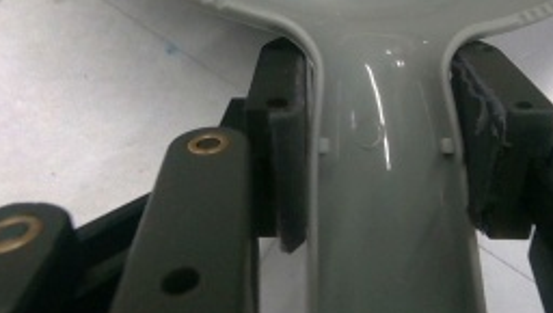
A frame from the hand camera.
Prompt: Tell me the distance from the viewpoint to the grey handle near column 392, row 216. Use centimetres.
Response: approx. 8.6 centimetres

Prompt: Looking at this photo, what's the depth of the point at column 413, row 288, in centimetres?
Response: approx. 8.2 centimetres

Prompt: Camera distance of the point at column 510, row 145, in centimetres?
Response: approx. 7.4 centimetres

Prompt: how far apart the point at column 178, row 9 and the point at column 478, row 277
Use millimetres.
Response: approx. 99 millimetres

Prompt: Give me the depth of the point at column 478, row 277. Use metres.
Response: approx. 0.082 metres

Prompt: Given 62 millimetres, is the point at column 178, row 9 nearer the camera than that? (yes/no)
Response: no

